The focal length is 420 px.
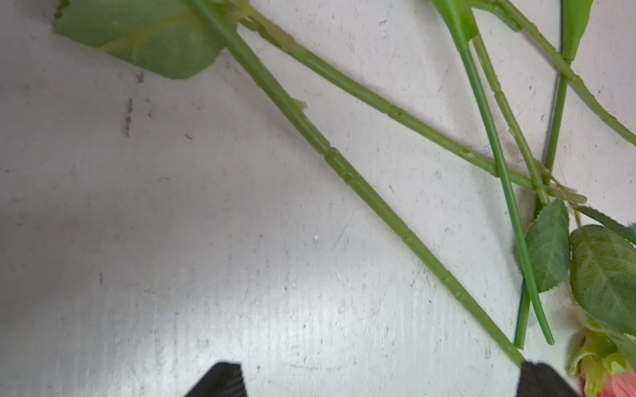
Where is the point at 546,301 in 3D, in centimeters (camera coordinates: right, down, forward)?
(14.1, 5.9, 24.9)

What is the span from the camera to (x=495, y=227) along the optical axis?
0.713 ft

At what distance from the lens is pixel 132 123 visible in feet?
0.42

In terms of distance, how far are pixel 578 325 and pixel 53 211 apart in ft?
0.97

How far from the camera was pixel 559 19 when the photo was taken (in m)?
0.23

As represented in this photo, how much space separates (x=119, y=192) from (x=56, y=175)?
0.049 feet

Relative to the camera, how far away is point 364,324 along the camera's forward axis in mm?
178

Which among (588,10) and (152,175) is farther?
(588,10)

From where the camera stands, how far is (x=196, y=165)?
138 mm

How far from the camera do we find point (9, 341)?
121mm

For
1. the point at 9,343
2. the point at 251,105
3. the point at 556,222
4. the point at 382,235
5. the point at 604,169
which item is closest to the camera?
the point at 9,343

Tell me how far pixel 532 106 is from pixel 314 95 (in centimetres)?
14.4

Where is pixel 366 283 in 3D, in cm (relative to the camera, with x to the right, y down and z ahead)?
(2.1, 3.2, 17.7)

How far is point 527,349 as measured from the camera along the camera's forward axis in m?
0.24

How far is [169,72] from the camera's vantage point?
0.408ft

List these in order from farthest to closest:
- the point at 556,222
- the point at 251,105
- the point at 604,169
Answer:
the point at 604,169 > the point at 556,222 > the point at 251,105

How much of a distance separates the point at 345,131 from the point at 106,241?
3.34 inches

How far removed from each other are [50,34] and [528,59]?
8.57 inches

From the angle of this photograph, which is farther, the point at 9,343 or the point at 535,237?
the point at 535,237

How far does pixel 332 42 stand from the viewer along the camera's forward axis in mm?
156

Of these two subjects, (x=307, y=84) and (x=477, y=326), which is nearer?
(x=307, y=84)

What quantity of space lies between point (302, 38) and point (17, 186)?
0.09m

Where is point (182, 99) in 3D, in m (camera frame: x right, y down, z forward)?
(-0.040, -0.029, 0.133)
